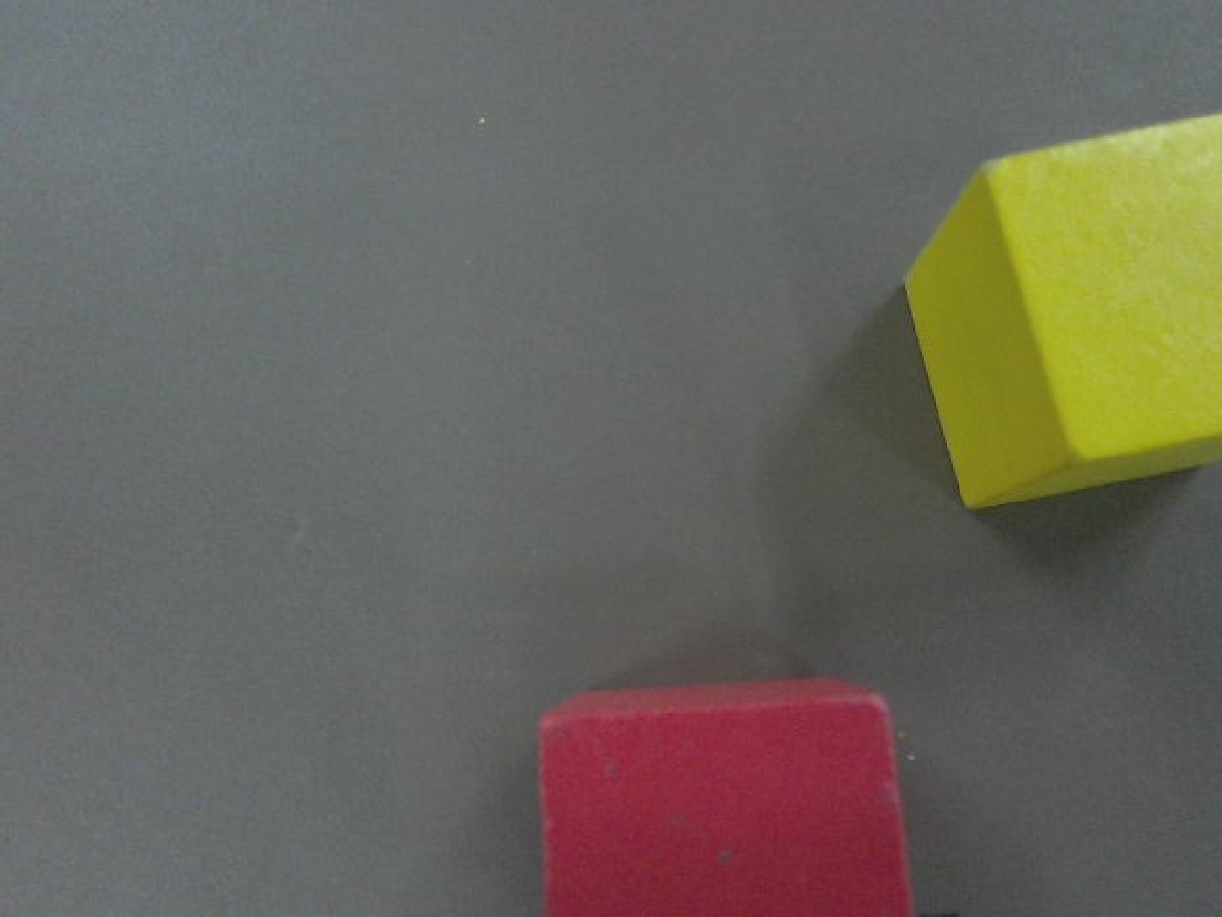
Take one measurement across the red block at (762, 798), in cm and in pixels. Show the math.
Actual size ≈ 5.0 cm
Edge pixels: (543, 798), (898, 798)
Size in pixels = 898 - 543 = 355 px
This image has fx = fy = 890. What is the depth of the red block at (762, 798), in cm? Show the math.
Depth = focal length × actual size / size in pixels = 890 × 5.0 / 355 = 12.5 cm
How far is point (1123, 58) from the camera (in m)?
0.197
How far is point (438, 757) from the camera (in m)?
0.181
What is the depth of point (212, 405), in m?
0.198
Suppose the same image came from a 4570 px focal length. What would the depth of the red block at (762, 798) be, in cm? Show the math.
Depth = focal length × actual size / size in pixels = 4570 × 5.0 / 355 = 64.4 cm
